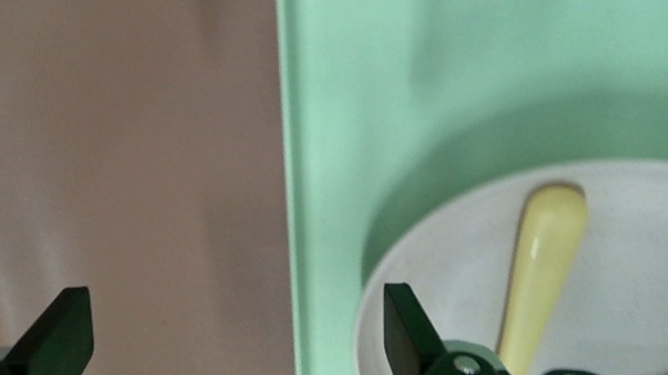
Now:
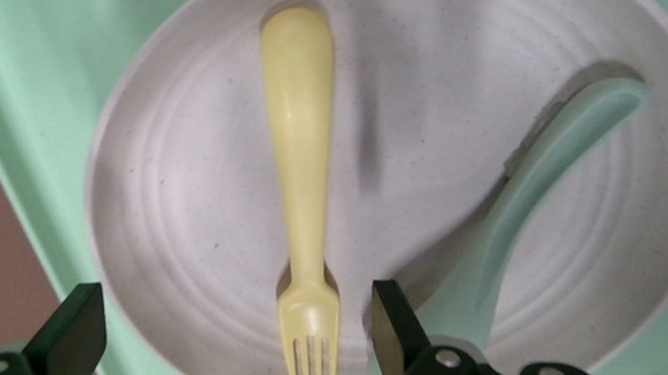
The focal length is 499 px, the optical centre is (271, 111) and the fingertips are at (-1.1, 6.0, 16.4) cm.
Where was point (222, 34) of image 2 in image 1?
[499, 190]
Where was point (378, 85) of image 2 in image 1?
[611, 254]
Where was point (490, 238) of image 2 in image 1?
out of view
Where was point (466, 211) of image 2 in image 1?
[661, 371]
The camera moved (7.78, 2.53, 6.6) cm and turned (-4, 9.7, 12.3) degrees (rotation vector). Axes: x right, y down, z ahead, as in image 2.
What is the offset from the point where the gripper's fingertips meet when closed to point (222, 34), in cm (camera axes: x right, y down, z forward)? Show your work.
Same point in image 1: (499, 190)
Lens distortion: small
With the camera's turn undone = (499, 190) rotated by (4, -9.7, -12.3) degrees = (410, 113)
Parallax in x = 410 - 222 = 188 px
Pixels from centre = 410 - 271 = 139 px
Depth = (focal length * move right - pixels from centre * move ahead) / parallax = (499 * 7.78 - 139 * 6.6) / 188 = (3882.22 - 917.4) / 188 = 2964.82 / 188 = 15.8 cm
Right of the camera = (x - centre x) * depth / focal length = (222 - 271) * 15.8 / 499 = -1.6 cm
Down from the camera = (y - centre y) * depth / focal length = (34 - 111) * 15.8 / 499 = -2.4 cm
From the fingertips = (right, down, depth) - fingertips = (-1.6, -2.4, 15.8) - (-1.1, 6.0, 16.4) = (-0.5, -8.4, -0.6) cm
Between the fingers? no
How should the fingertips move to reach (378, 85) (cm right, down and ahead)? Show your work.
Same point in image 1: (611, 254)
Lens distortion: small
With the camera's turn undone = (611, 254) rotated by (4, -9.7, -12.3) degrees = (512, 147)
Parallax in x = 512 - 378 = 134 px
Pixels from centre = 512 - 271 = 241 px
Depth = (focal length * move right - pixels from centre * move ahead) / parallax = (499 * 7.78 - 241 * 6.6) / 134 = (3882.22 - 1590.6) / 134 = 2291.62 / 134 = 17.1 cm
Right of the camera = (x - centre x) * depth / focal length = (378 - 271) * 17.1 / 499 = 3.7 cm
Down from the camera = (y - centre y) * depth / focal length = (85 - 111) * 17.1 / 499 = -0.9 cm
From the fingertips = (right, down, depth) - fingertips = (3.7, -0.9, 17.1) - (-1.1, 6.0, 16.4) = (4.8, -6.9, 0.7) cm
Between the fingers? no
